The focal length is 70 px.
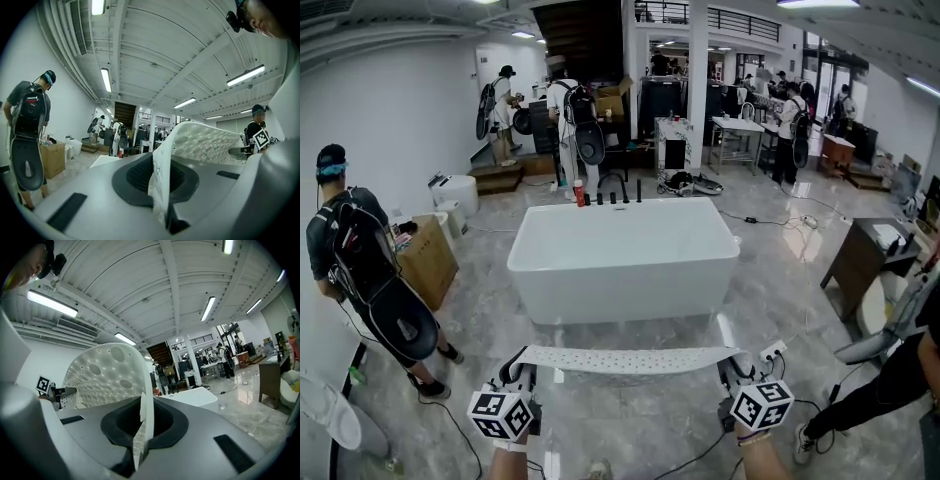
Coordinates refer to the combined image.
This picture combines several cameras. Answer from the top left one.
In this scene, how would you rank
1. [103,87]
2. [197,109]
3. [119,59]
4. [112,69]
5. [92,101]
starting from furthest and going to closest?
[197,109] → [92,101] → [103,87] → [112,69] → [119,59]

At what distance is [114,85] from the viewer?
2457 mm

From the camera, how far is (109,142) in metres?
2.974

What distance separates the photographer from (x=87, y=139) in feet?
10.165

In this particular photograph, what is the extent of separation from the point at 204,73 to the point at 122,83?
2696 mm

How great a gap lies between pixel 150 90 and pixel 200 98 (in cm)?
214.8

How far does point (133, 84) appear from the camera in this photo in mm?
2422

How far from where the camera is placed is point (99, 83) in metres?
2.320

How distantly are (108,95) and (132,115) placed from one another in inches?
75.65

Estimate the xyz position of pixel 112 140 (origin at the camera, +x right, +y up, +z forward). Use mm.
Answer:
(-1543, -856, 2552)

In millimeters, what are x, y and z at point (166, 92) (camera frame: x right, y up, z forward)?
(640, 1046, 2769)

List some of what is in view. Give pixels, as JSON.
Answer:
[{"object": "bath mat", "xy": [206, 143]}]

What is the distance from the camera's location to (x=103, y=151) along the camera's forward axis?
107.23 inches

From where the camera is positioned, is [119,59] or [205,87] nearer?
[119,59]

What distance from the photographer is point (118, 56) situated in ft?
4.019

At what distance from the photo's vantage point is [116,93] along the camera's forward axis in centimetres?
307.9

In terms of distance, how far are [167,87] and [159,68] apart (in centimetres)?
74.6

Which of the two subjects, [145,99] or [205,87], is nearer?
[205,87]
